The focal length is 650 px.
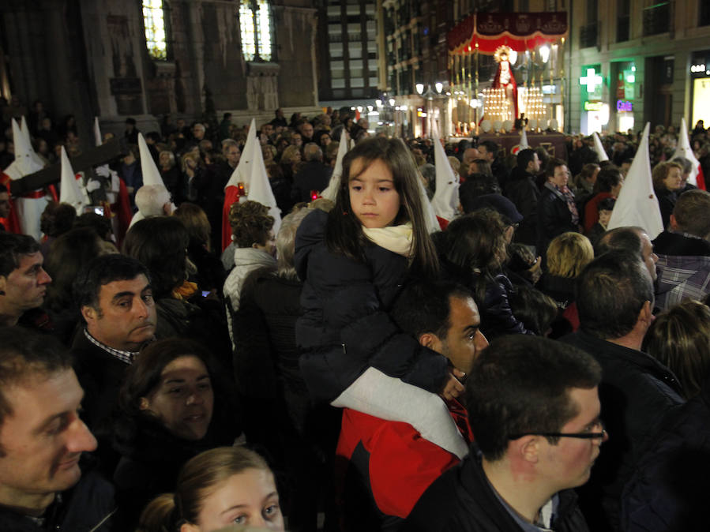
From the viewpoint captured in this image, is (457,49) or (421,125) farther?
(421,125)

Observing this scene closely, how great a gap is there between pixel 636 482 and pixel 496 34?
20.2 m

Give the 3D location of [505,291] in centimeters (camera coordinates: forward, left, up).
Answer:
(353, -81, -14)

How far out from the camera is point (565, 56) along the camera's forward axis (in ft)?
108

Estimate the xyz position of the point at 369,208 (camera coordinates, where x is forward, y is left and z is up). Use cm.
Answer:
(247, -5, 22)

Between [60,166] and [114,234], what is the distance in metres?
1.00

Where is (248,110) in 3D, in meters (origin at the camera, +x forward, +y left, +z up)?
(26.11, 4.28, 6.26)

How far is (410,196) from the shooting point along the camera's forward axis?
2533 mm

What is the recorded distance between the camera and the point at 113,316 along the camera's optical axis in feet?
9.17

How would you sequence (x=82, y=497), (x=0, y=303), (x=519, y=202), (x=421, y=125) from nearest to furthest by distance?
(x=82, y=497) → (x=0, y=303) → (x=519, y=202) → (x=421, y=125)

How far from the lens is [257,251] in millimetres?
4172

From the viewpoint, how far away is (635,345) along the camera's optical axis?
8.44 ft

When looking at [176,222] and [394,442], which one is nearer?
[394,442]

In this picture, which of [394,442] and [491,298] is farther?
[491,298]

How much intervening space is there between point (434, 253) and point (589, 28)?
3171 cm

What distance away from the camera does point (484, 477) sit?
1745 mm

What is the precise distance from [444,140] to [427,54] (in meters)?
31.4

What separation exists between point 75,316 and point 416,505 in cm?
252

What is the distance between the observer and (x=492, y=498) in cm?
171

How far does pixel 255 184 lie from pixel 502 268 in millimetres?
3301

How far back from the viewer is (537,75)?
32.4 meters

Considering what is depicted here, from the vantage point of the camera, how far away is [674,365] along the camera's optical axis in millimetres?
2698

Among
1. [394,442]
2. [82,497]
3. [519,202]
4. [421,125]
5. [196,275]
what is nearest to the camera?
[82,497]
